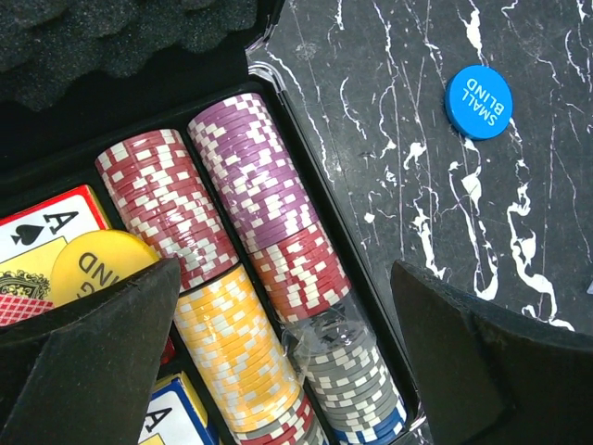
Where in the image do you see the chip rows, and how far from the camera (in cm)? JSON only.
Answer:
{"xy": [287, 269], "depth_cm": 16.5}

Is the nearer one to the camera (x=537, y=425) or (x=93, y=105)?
(x=537, y=425)

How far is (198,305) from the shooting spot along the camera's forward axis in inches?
6.09

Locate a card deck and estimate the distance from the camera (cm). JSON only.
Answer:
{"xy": [37, 232], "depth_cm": 15.6}

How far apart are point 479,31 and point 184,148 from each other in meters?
0.225

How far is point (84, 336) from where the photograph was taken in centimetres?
8.0

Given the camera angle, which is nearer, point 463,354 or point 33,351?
point 33,351

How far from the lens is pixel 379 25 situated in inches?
9.17

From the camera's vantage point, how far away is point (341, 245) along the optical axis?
18.6 cm

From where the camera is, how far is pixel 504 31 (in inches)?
10.12

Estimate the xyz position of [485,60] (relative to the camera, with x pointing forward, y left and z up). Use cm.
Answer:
(25.2, -13.8, 11.6)

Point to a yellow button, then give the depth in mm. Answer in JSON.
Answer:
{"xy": [93, 264], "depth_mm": 151}

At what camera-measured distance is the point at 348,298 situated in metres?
0.174

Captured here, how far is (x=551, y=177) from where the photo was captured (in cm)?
26.2

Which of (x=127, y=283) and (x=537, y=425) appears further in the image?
(x=127, y=283)

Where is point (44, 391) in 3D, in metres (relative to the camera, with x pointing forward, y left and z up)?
(0.067, 0.046, -0.031)

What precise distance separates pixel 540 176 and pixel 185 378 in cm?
26.9

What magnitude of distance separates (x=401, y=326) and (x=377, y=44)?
183 mm

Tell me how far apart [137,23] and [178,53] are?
0.027 m

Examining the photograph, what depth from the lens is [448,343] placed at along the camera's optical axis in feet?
0.318
